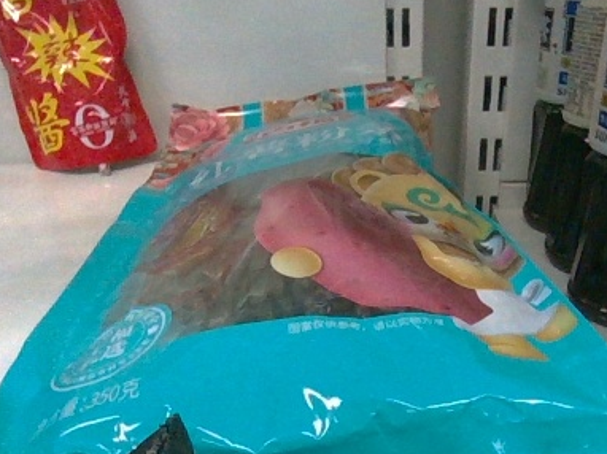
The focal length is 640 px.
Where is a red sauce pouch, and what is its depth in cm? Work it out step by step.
Pixel: (46, 53)
Edges: (2, 60), (123, 16)
Span in pixels = sqrt((123 - 2)^2 + (60 - 16)^2) = 129 px
Real span: about 9.1 cm
Distance from the camera = focal length * real span / span in pixels = 640 * 9.1 / 129 = 45.1 cm
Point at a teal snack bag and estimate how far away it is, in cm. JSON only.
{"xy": [299, 338], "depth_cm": 20.7}
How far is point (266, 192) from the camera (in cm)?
29.8
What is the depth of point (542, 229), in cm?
50.0
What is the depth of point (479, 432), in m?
0.189
